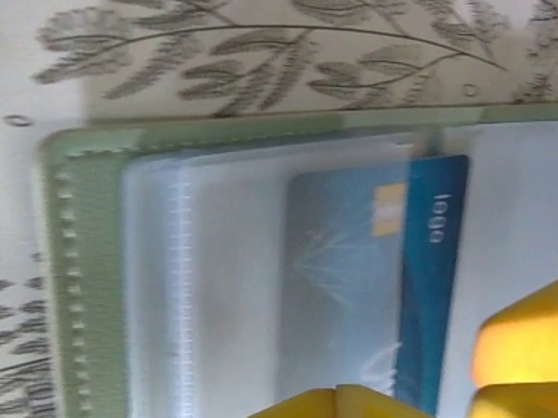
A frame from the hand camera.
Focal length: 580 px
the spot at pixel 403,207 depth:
12.1 centimetres
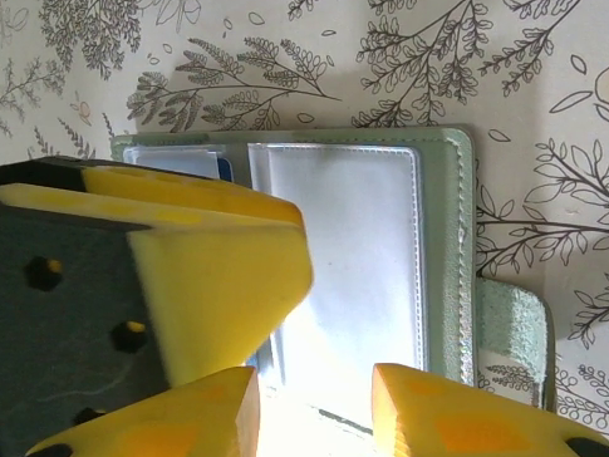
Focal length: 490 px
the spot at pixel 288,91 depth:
15.8 centimetres
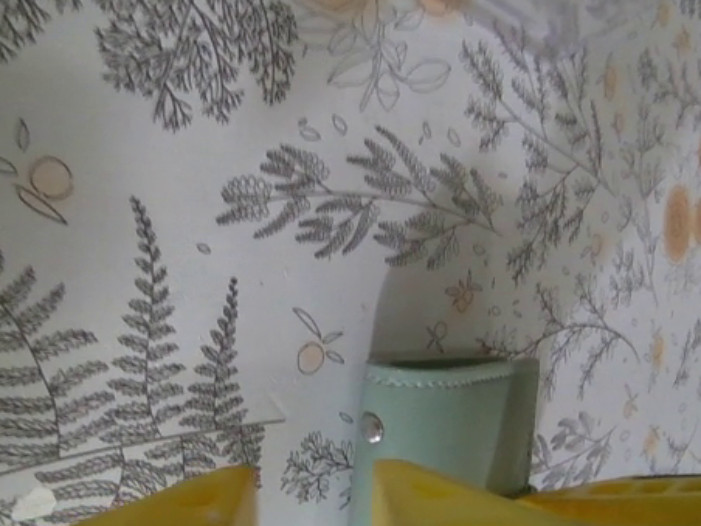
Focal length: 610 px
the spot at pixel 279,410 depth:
14.2 centimetres
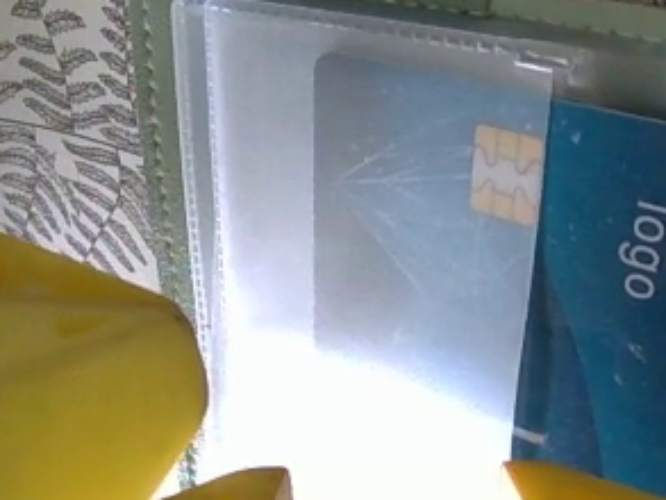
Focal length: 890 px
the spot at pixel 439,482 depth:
12.7 centimetres
